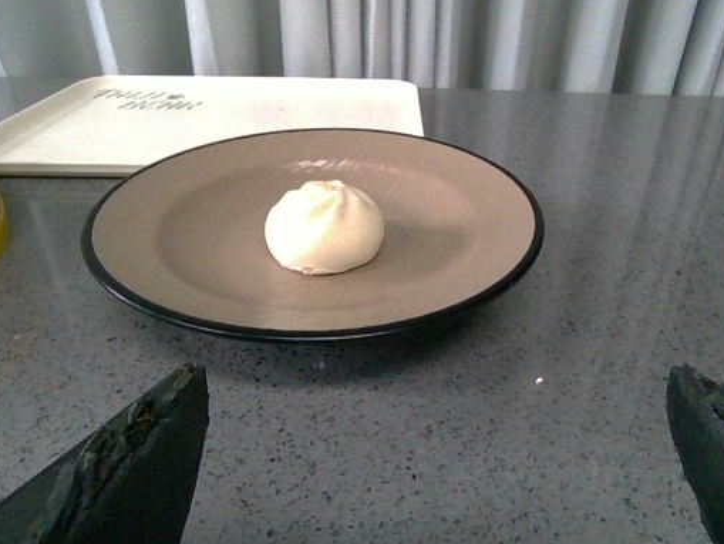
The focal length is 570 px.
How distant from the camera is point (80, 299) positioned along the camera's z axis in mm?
303

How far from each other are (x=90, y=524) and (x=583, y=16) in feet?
2.365

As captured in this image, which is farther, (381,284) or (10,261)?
(10,261)

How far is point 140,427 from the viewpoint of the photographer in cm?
8.0

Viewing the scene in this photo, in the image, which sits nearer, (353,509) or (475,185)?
(353,509)

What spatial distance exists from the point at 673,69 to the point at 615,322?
0.521m

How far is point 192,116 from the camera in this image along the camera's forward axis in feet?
1.877

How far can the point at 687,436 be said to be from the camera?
93 millimetres

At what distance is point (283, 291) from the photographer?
0.923 feet

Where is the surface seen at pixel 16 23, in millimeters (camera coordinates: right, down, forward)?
(-429, -308, 700)

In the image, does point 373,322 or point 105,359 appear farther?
point 105,359

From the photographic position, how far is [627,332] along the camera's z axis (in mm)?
277

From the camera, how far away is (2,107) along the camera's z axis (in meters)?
0.615

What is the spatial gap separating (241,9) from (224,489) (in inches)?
24.35

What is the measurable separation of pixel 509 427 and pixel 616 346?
8.0 cm

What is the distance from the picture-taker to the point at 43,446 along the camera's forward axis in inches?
8.63

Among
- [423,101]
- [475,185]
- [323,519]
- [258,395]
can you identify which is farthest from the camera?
[423,101]

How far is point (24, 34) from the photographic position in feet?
2.332

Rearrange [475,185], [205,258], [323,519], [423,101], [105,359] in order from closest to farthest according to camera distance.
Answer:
[323,519]
[105,359]
[205,258]
[475,185]
[423,101]

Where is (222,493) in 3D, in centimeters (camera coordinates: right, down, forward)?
(-4.8, 7.7, 19.9)

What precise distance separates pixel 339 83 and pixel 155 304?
507 millimetres

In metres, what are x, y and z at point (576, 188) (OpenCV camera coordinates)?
(0.165, -0.064, 0.429)

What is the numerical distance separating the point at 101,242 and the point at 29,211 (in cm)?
17.8
